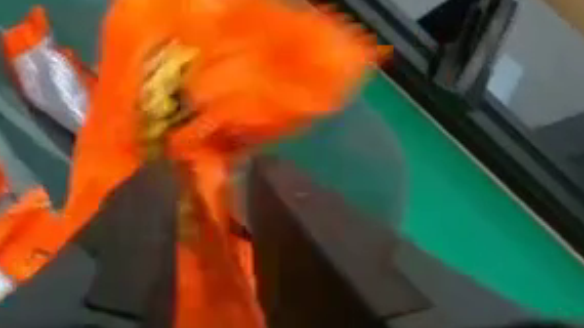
How far is point [513, 298] from where the picture was taken in millimetres?
341
Depth to point [322, 285], please. I need it in millimetres.
78
Going by depth from the camera, is point [72, 44] the nearer one relative to point [101, 238]?
No.
Guess how far point [367, 126] is from the lens. I need it in millimetres.
230
